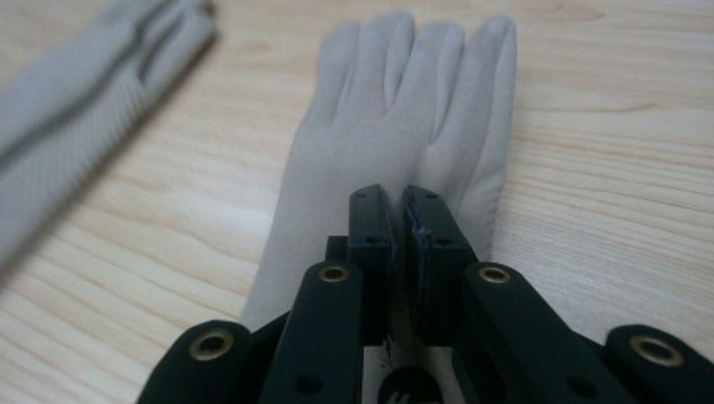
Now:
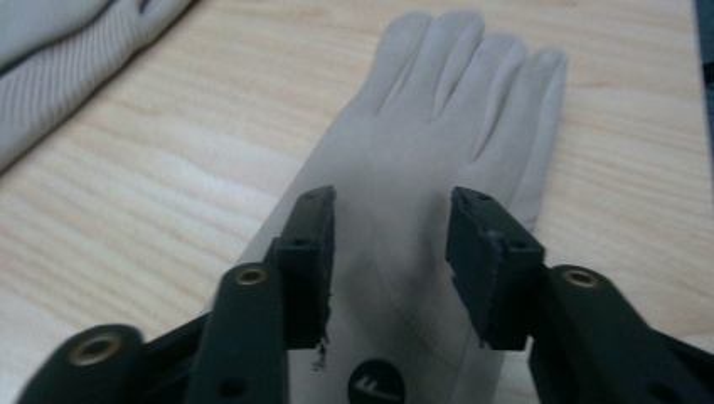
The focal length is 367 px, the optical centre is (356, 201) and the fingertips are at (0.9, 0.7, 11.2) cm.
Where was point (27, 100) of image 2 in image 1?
[28, 188]
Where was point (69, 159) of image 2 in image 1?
[75, 248]
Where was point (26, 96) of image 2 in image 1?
[26, 185]
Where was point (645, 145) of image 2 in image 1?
out of view
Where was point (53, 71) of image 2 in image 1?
[54, 153]
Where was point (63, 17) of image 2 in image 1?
[62, 94]
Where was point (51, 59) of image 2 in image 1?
[52, 141]
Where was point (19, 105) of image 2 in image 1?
[19, 196]
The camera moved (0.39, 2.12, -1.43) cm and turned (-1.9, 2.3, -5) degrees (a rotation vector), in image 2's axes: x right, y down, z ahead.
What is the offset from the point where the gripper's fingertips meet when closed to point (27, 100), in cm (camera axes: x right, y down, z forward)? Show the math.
Match in image 1: (28, 188)
Lens distortion: small
Without the rotation = (28, 188) rotated by (1.9, -2.3, 5) degrees = (2, 145)
Disparity in y = 145 − 100 = 45 px
Pixels from centre = 145 − 201 = -56 px
Depth = (focal length × move down − pixels from centre × move ahead) / disparity = (367 × 2.12 − (-56) × (-1.43)) / 45 = (778.04 − 80.08) / 45 = 697.96 / 45 = 15.5 cm
Right of the camera = (x − centre x) × depth / focal length = (27 − 356) × 15.5 / 367 = -13.9 cm
Down from the camera = (y − centre y) × depth / focal length = (100 − 201) × 15.5 / 367 = -4.3 cm
Offset = (right, down, depth) − fingertips = (-13.9, -4.3, 15.5) − (0.9, 0.7, 11.2) = (-14.8, -5.0, 4.3) cm
Between the fingers? no
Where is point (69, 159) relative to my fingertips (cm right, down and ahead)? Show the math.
Match in image 1: (75, 248)
Lens distortion: small
Without the rotation = (75, 248) rotated by (1.9, -2.3, 5) degrees = (49, 211)
Disparity in y = 211 − 159 = 52 px
Pixels from centre = 211 − 201 = 10 px
Depth = (focal length × move down − pixels from centre × move ahead) / disparity = (367 × 2.12 − 10 × (-1.43)) / 52 = (778.04 − (-14.3)) / 52 = 792.34 / 52 = 15.2 cm
Right of the camera = (x − centre x) × depth / focal length = (69 − 356) × 15.2 / 367 = -11.9 cm
Down from the camera = (y − centre y) × depth / focal length = (159 − 201) × 15.2 / 367 = -1.7 cm
Offset = (right, down, depth) − fingertips = (-11.9, -1.7, 15.2) − (0.9, 0.7, 11.2) = (-12.8, -2.4, 4.0) cm
Between the fingers? no
